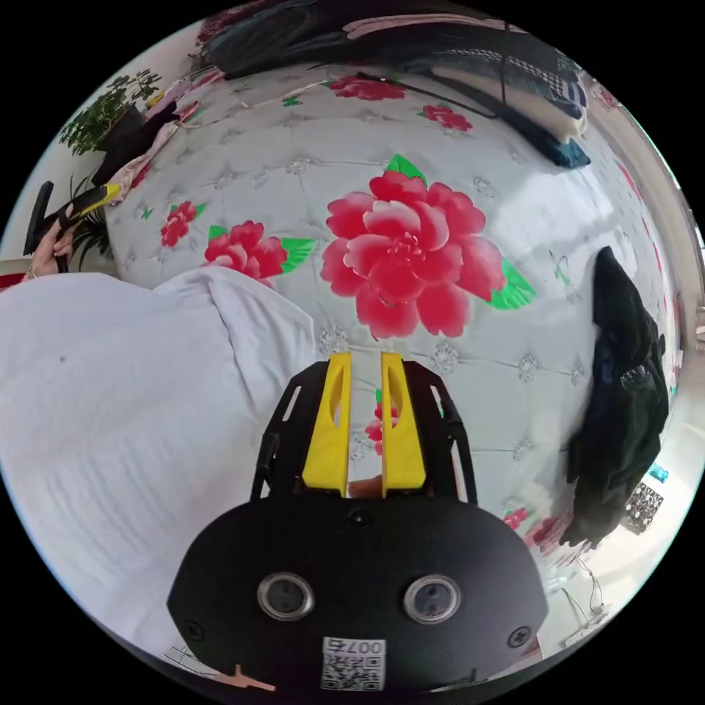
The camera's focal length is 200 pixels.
Q1. How far is pixel (x=504, y=422) from me, looking through this camera? A rough figure will do. Answer in a sentence.
A1. The camera is 8 inches from pixel (x=504, y=422).

Q2. What's the camera depth reading for the big red flower at (x=407, y=260)? A rough figure will do. Tell me briefly.
A2. 8 inches.

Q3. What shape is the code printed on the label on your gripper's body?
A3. The printed code is square.

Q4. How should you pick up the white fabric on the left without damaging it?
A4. Pinch a loose fold gently and lift slowly so it doesn't snag or tear.

Q5. Kindly provide the distance between the big red flower at (x=407, y=260) and pixel (x=510, y=413). A rough figure will do. Tell me briefly.
A5. Best guess: 9 inches.

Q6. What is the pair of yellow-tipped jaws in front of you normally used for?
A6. Gripping and picking up objects

Q7. I want to know how far pixel (x=512, y=435) is from the camera. A rough figure will do. Answer in a sentence.
A7. I'd estimate 8 inches.

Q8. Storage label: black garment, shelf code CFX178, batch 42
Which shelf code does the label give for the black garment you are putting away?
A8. CFX178

